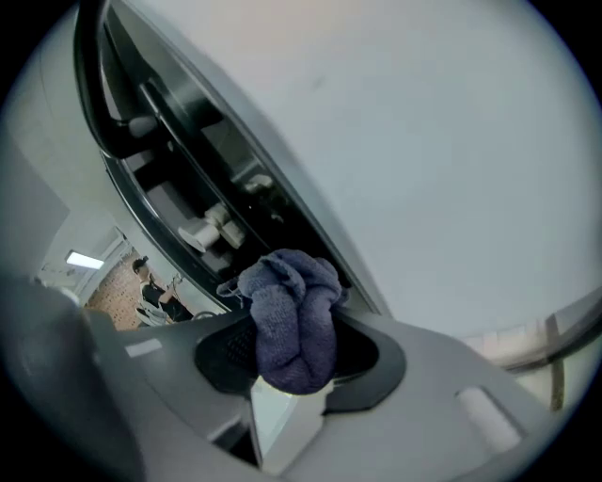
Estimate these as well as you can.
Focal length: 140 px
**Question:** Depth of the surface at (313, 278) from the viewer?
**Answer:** ~9.1 centimetres

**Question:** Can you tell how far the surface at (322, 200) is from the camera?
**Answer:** ~8.6 centimetres

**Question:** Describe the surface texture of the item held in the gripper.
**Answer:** It looks soft and fuzzy, with thick folds and creases.

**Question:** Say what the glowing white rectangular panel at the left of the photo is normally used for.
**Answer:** lighting a room

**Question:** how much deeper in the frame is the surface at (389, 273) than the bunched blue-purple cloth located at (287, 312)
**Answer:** ~2.4 centimetres

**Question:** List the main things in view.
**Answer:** A bunched blue-purple cloth in a gripper, a large smooth whitish surface, a dark opening with pale objects inside, a seated person in a dark cap, and a bright ceiling light.

